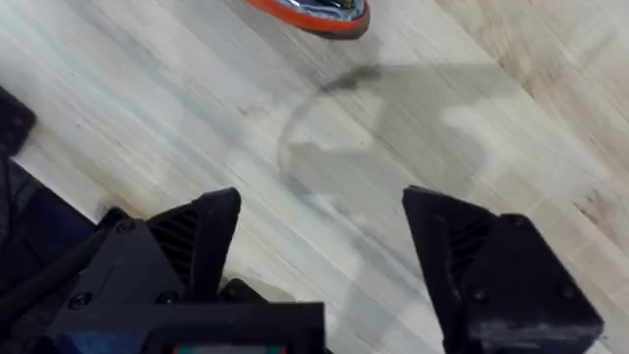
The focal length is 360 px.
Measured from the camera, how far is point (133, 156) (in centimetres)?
42.1

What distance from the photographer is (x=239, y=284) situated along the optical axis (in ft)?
1.472

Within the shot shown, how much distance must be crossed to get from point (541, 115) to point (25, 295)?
0.512 meters

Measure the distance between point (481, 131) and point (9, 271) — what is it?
1.945 m

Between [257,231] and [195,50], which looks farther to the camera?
[257,231]

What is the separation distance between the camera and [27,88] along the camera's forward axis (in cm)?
40.9

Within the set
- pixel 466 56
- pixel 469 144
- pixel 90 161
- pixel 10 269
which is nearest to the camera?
pixel 466 56

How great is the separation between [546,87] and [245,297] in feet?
1.339

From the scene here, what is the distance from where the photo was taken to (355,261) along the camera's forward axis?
1.413ft

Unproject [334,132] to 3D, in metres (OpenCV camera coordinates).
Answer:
(0.017, -0.043, 0.391)

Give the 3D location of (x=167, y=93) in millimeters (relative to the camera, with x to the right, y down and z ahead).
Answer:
(-167, -86, 396)

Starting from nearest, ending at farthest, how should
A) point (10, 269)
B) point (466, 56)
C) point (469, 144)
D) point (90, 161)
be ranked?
point (466, 56) < point (469, 144) < point (90, 161) < point (10, 269)

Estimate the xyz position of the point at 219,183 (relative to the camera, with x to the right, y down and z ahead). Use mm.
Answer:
(-116, 14, 420)

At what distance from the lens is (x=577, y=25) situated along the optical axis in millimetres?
340

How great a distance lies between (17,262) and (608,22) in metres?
2.011

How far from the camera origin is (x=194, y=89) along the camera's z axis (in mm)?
392

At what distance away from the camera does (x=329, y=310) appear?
0.452m

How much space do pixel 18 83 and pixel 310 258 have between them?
15.39 inches

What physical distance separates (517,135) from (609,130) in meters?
0.089

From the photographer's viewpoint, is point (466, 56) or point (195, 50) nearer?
point (466, 56)

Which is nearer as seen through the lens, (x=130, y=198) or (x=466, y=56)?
(x=466, y=56)

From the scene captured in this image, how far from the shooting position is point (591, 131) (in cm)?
36.5

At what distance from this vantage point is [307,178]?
16.08 inches
